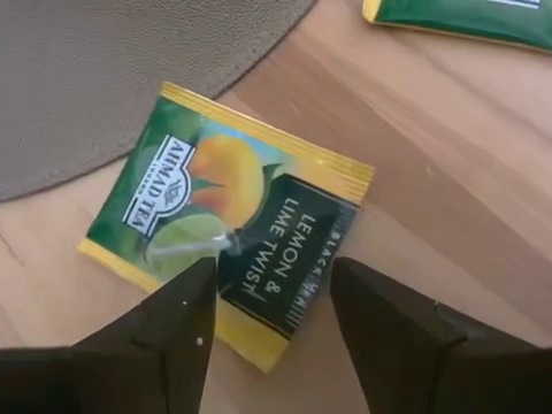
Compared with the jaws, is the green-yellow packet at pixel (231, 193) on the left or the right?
Left.
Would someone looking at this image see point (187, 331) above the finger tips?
No.
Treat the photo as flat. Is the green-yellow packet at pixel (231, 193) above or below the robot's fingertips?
Above.
